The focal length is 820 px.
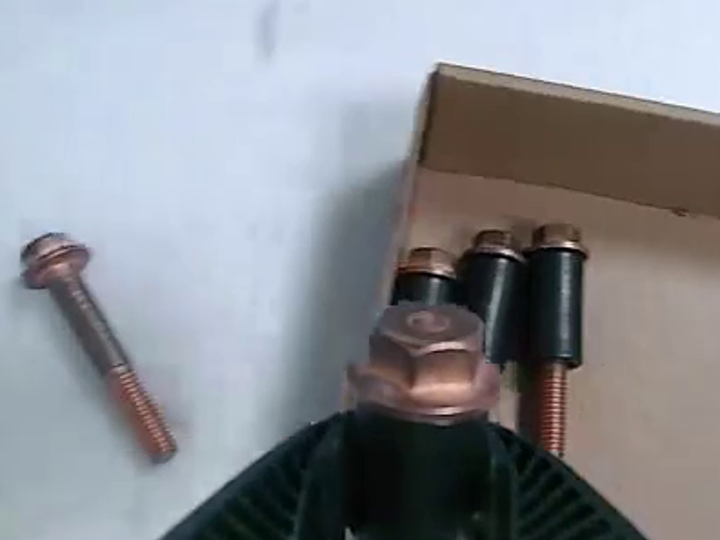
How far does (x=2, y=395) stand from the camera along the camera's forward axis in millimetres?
241

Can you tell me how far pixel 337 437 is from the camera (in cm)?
12.2

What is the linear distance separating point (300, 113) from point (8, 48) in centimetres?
9.6

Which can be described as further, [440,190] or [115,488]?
[440,190]

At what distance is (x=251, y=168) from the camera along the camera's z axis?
26.8 cm

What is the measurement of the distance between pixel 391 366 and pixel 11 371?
164mm

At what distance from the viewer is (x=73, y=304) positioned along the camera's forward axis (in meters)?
0.240

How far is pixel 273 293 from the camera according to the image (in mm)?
253

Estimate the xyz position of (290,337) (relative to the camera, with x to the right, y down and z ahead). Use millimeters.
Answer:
(-21, 20, 249)

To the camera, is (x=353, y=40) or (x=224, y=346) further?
(x=353, y=40)

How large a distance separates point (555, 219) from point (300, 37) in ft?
0.350

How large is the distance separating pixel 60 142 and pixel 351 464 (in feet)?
0.617

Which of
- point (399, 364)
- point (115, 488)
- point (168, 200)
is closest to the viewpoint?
point (399, 364)

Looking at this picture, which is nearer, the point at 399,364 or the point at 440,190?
the point at 399,364

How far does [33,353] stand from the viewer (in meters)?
0.246

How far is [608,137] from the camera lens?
240 millimetres

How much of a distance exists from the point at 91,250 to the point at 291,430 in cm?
8.1

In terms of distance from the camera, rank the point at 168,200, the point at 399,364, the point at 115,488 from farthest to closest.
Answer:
the point at 168,200, the point at 115,488, the point at 399,364

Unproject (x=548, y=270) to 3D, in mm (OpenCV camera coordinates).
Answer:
(55, 0, 238)

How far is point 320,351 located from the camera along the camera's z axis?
24.7 centimetres

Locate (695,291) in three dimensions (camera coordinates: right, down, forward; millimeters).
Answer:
(108, 7, 256)

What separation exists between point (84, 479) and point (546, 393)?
13.1 centimetres

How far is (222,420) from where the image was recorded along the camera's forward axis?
0.240 meters
